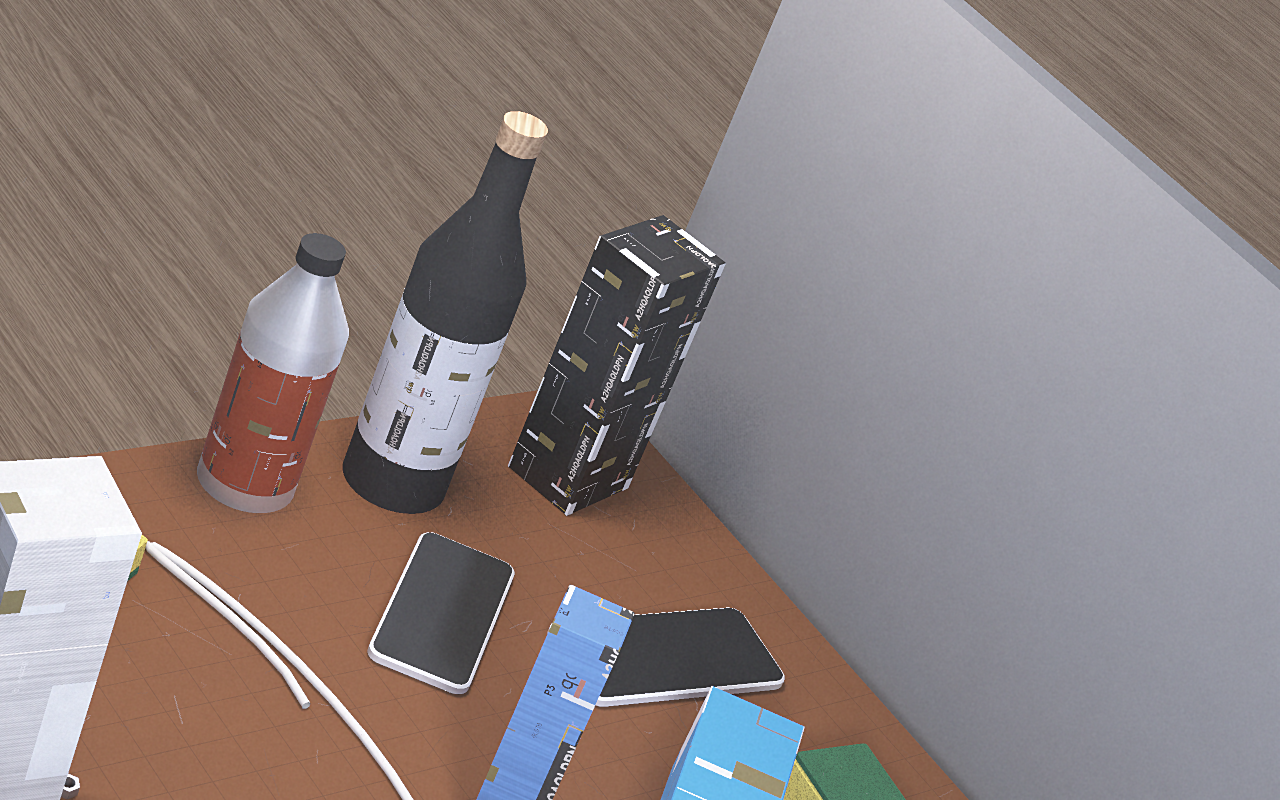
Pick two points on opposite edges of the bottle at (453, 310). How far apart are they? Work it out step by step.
Physical size ≈ 7.5 cm
Endpoints: (403, 292), (508, 330)
Size in the image = √((508 − 403)² + (330 − 292)²) = 112 px
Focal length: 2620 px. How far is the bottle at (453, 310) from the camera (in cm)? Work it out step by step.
Distance from the camera = focal length × physical size ÷ size in the image = 2620 × 7.5 ÷ 112 = 175.4 cm
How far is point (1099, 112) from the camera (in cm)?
439.1
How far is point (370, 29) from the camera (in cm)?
374.2
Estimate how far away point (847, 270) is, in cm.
187.5
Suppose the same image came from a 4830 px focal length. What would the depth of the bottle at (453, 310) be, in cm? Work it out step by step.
Distance from the camera = focal length × physical size ÷ size in the image = 4830 × 7.5 ÷ 112 = 323.4 cm
